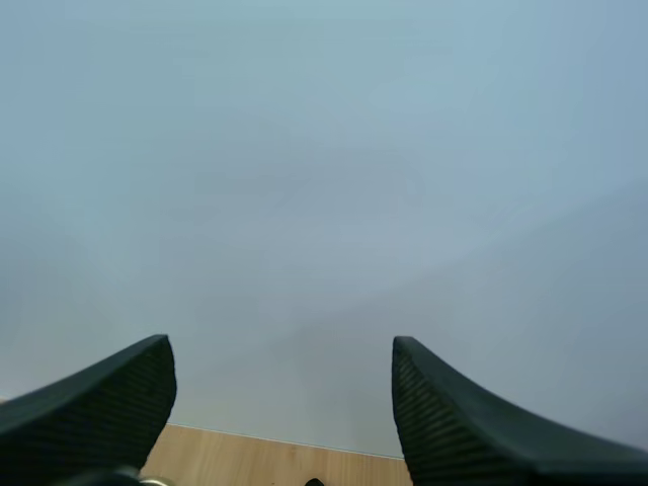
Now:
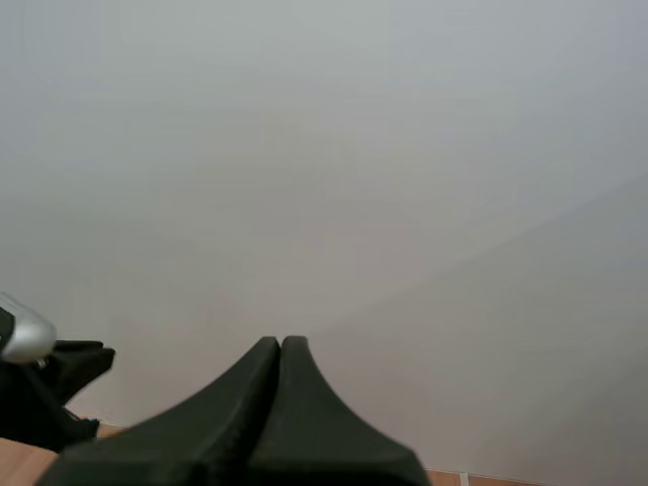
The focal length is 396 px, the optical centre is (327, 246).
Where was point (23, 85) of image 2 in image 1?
out of view
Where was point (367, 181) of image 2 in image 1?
[372, 116]
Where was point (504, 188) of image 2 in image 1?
[610, 117]
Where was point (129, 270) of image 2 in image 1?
[60, 255]
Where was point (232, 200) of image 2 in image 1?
[168, 156]
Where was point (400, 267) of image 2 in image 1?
[427, 246]
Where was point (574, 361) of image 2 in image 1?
out of view
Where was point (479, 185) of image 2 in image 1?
[565, 114]
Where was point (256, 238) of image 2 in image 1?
[214, 210]
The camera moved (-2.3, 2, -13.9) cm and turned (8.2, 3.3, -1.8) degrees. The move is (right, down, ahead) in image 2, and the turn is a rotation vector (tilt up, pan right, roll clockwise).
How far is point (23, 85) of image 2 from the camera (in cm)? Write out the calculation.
Same point in image 1: out of view, so can't triangulate
Depth by eye ≈ 36.3 cm
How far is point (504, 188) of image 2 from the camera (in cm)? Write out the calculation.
Same point in image 1: (610, 117)
Lens distortion: small
Corrected for the turn = (610, 117) rotated by (-8.2, -3.3, 1.8) degrees = (571, 189)
Parallax in x = 571 - 504 = 67 px
Pixels from centre = 571 - 327 = 244 px
Depth = (focal length · move right - pixels from centre · move ahead) / parallax = (396 · (-2.3) - 244 · (-13.9)) / 67 = (-910.8 - (-3391.6)) / 67 = 2480.8 / 67 = 37.0 cm
